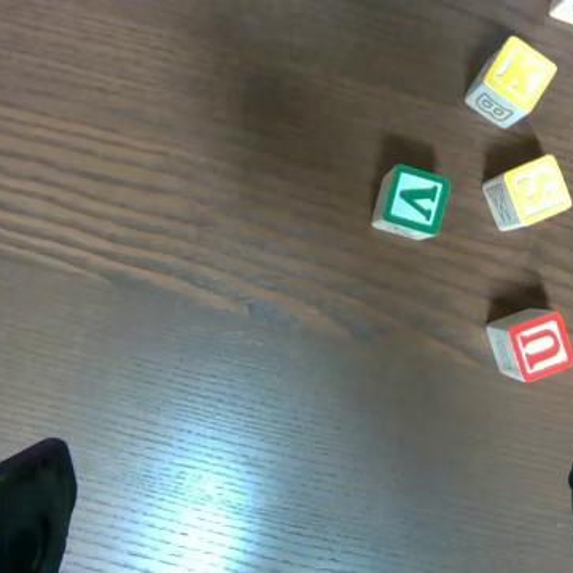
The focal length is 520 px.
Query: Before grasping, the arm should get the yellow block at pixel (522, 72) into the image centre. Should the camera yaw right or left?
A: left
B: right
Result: B
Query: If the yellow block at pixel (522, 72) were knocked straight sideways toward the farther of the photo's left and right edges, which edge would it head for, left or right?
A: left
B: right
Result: A
